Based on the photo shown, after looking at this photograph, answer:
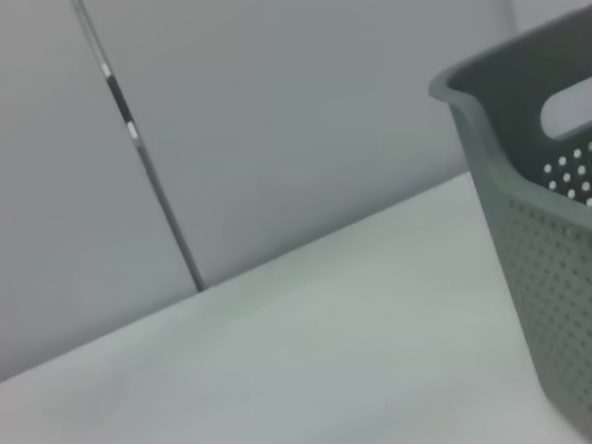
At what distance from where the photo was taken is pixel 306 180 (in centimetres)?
88.2

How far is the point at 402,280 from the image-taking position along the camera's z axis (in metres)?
0.74

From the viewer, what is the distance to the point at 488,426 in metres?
0.53

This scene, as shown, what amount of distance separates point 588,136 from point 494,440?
0.18 meters

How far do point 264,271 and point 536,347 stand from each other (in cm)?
39.2

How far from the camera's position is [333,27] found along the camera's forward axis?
0.85 metres

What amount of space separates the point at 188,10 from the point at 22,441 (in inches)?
14.83

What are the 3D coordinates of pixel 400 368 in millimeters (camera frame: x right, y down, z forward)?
(69, 96, 620)

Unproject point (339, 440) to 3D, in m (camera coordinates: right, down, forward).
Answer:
(0.026, 0.132, 0.569)

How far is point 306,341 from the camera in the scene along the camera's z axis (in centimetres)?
70.1

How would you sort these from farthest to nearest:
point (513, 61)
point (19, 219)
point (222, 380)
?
point (19, 219) > point (222, 380) > point (513, 61)

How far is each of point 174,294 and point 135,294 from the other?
3.6 centimetres

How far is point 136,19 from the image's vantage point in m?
0.80

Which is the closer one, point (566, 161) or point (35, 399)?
point (566, 161)

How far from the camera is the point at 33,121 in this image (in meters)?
0.80

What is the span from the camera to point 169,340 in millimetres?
792

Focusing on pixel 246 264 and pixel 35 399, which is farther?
pixel 246 264

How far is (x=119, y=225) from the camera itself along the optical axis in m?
0.85

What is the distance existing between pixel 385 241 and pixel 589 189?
0.29 m

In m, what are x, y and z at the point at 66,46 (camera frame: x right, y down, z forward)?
(-0.190, -0.146, 0.791)

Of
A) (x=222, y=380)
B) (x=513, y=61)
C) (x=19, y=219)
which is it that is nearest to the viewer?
(x=513, y=61)

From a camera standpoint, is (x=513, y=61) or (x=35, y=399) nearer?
(x=513, y=61)

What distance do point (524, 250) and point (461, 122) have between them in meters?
0.07
